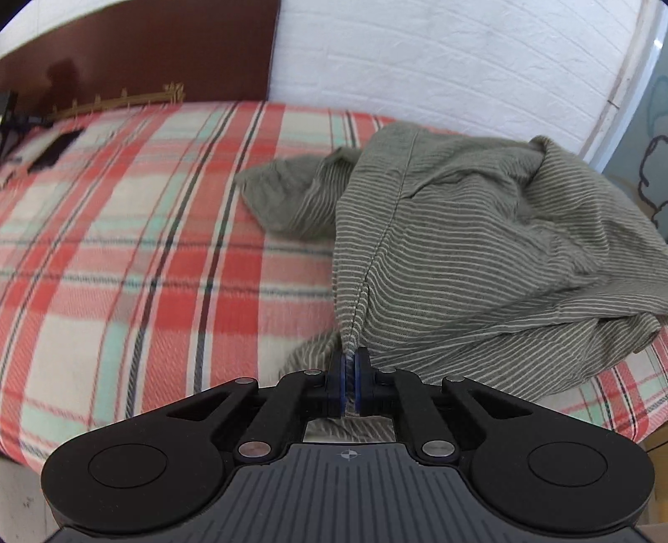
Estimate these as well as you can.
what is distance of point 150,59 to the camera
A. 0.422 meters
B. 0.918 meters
A.
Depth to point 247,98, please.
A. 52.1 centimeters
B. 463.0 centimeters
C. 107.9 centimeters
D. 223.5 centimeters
A.
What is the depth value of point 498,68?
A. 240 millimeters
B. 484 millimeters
B.
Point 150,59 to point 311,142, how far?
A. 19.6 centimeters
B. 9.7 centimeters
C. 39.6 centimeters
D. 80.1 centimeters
C.
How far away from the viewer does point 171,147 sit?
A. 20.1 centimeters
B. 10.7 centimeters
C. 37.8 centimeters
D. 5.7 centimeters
C.
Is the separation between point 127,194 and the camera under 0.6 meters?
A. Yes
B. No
A.
